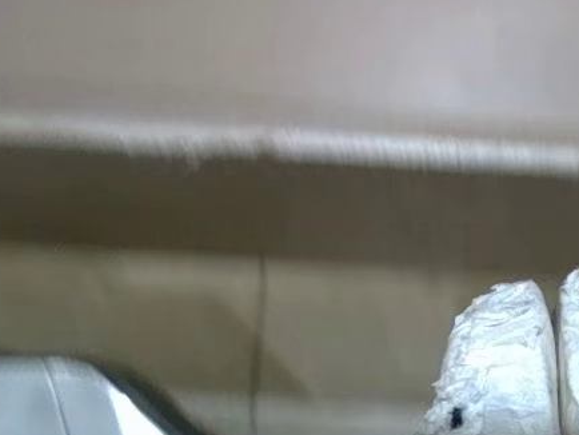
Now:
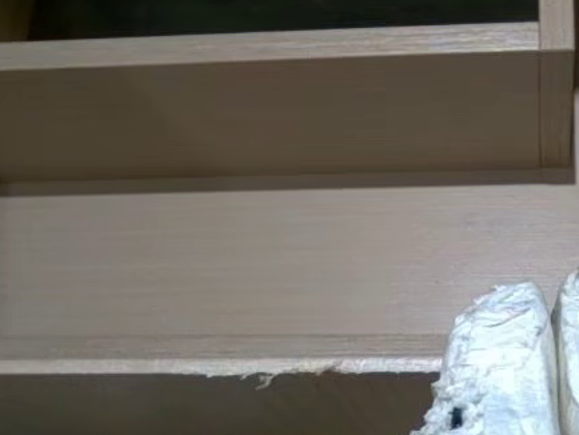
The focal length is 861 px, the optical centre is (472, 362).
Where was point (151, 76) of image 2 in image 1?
out of view
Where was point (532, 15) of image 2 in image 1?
out of view
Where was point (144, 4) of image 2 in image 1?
out of view
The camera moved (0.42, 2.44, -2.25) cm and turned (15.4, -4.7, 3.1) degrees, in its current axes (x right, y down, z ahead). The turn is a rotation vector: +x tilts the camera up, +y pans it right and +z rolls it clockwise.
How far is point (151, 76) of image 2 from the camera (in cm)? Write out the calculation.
Match in image 1: out of view, so can't triangulate
Depth ≈ 47.5 cm
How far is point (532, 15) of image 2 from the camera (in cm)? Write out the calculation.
Match in image 1: out of view, so can't triangulate
Depth ≈ 64.2 cm
